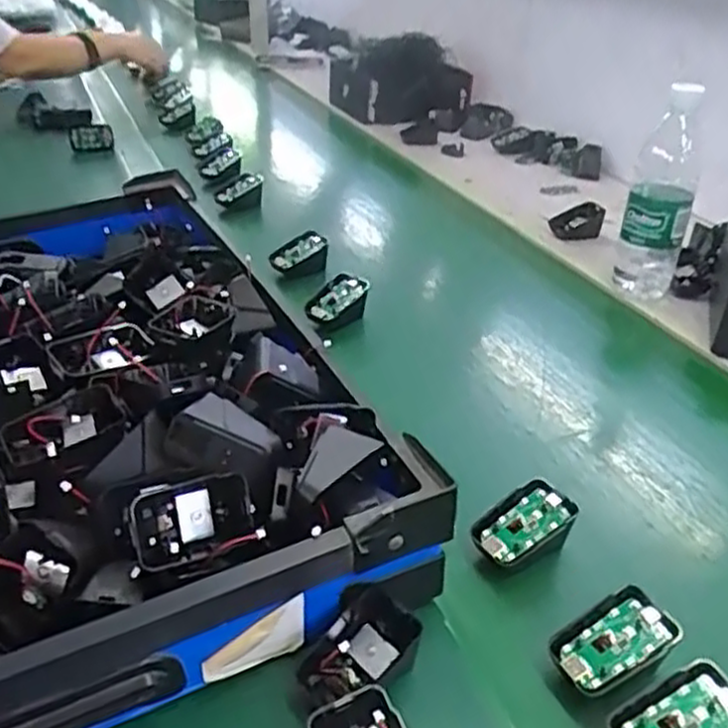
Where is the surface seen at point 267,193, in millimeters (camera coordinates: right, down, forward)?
(-148, -260, 1148)

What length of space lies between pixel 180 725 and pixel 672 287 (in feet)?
2.30

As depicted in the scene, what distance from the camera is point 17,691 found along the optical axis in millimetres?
356

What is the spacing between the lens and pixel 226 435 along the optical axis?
1.516 ft

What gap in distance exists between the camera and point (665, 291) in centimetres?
85.9

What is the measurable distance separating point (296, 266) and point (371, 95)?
29.84 inches

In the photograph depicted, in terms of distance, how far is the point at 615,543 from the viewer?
542 mm

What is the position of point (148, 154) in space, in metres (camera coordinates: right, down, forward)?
(-0.377, -0.367, 1.310)

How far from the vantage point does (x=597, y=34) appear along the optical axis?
3.888 ft

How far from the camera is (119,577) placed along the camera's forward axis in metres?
0.40

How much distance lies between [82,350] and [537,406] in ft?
1.28

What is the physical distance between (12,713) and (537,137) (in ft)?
4.12

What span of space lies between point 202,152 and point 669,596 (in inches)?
40.28

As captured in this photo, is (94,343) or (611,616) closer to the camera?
(611,616)

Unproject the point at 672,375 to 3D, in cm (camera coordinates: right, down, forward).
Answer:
(38.7, 1.4, 93.9)

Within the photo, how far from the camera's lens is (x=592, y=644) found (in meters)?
0.44

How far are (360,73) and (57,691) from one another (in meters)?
1.38

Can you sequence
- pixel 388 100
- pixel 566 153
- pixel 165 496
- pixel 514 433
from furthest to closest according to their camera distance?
1. pixel 388 100
2. pixel 566 153
3. pixel 514 433
4. pixel 165 496

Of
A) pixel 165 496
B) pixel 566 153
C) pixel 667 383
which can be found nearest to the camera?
pixel 165 496

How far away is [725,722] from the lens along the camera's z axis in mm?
390

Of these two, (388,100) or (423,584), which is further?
(388,100)

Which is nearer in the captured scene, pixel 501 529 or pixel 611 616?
pixel 611 616

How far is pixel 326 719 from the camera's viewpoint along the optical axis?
0.37 m
